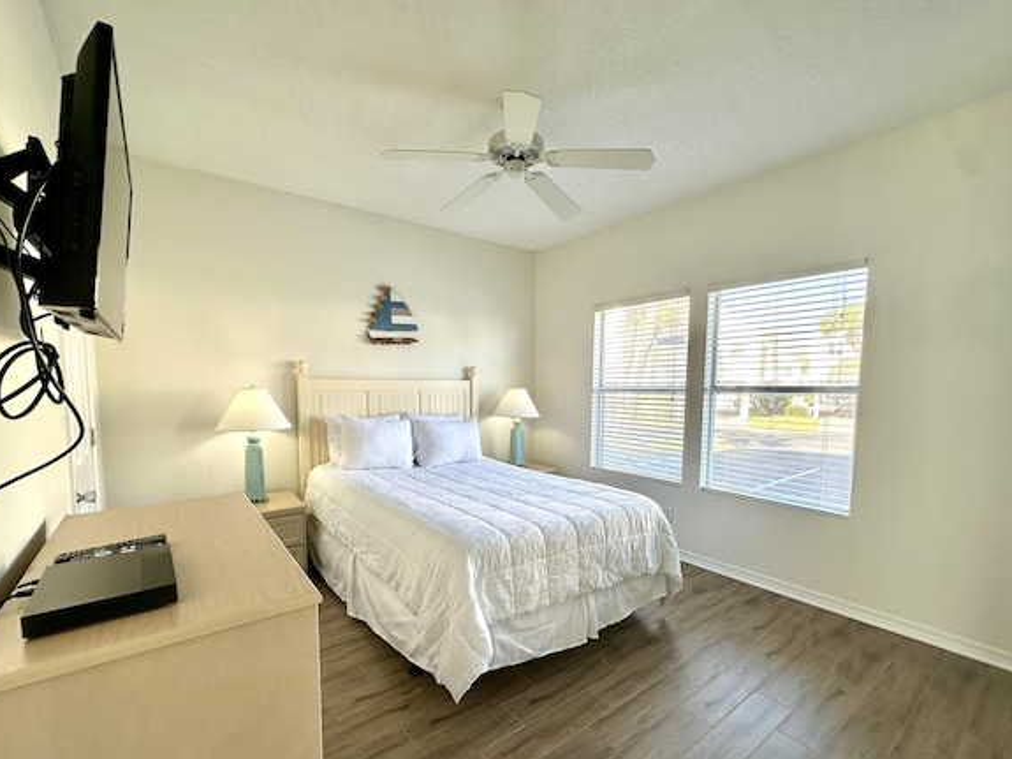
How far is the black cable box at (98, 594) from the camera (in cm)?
82.9
